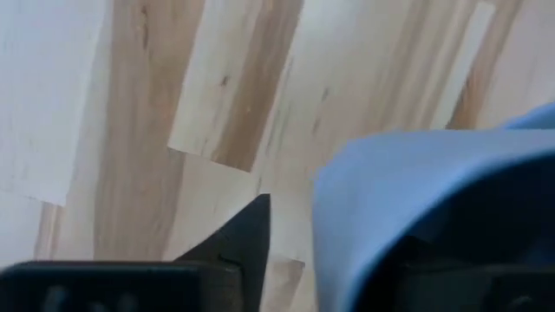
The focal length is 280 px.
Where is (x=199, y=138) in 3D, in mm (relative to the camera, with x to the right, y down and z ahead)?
(-40, -10, 140)

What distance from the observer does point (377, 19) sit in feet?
0.430

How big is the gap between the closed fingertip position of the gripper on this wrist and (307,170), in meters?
0.037

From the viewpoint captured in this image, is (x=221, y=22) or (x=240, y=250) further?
(x=221, y=22)

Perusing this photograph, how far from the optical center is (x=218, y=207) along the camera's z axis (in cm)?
14.7

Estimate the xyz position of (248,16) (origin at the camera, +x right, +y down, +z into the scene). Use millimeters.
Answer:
(-14, -66, 130)

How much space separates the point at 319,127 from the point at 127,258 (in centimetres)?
12.4

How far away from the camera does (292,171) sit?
144mm

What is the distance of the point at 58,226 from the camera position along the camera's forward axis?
147mm

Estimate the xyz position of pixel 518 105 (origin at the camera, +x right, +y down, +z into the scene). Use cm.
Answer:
(12.0, -2.7, 14.0)

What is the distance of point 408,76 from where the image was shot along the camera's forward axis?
136 mm

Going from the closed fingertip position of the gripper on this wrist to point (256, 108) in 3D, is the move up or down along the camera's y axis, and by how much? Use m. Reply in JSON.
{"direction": "up", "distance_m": 0.043}

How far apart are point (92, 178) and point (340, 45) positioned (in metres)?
0.141

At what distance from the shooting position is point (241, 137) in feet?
0.460

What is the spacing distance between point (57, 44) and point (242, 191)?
0.366ft

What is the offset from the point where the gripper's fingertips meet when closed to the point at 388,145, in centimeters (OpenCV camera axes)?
(3.7, -2.5, 1.2)

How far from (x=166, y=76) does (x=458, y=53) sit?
0.141 m

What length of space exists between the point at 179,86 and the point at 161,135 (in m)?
0.026

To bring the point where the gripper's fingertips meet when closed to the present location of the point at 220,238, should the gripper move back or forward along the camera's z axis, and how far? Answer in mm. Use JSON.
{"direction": "back", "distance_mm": 40}

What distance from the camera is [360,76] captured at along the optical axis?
13.6 cm

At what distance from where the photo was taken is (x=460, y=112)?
140 millimetres

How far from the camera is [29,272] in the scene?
0.035 meters

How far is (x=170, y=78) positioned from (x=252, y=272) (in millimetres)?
104

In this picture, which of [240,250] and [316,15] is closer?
[240,250]
